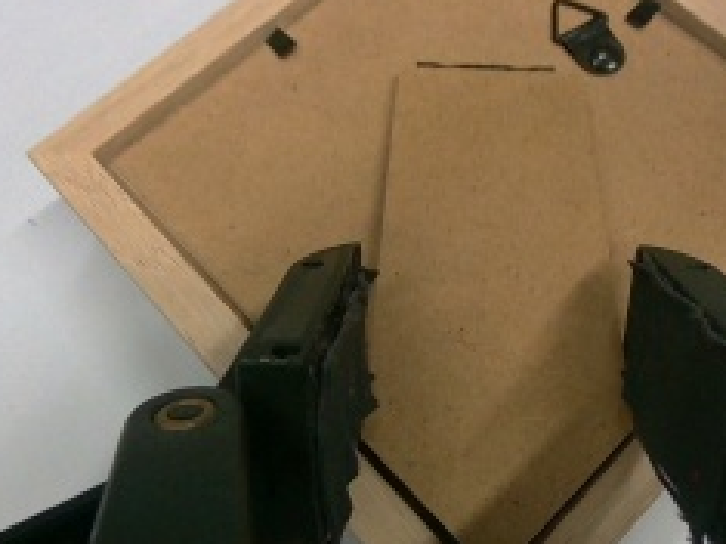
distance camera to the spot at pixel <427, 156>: 10.7 centimeters.
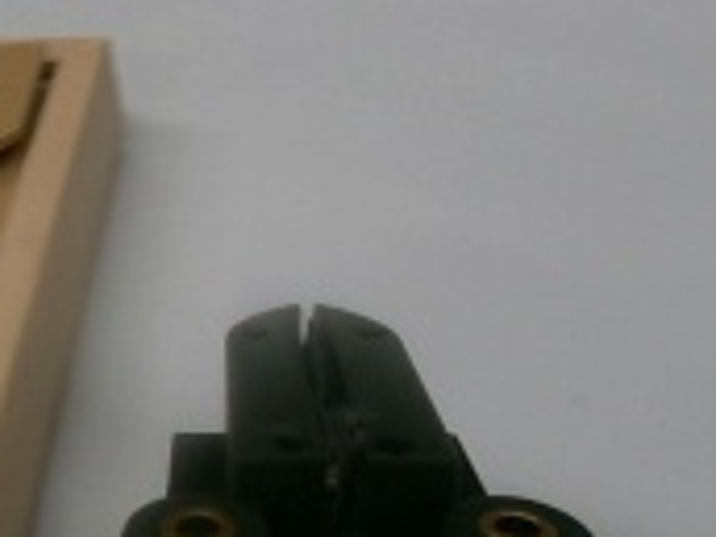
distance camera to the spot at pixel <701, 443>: 16.8 centimeters.
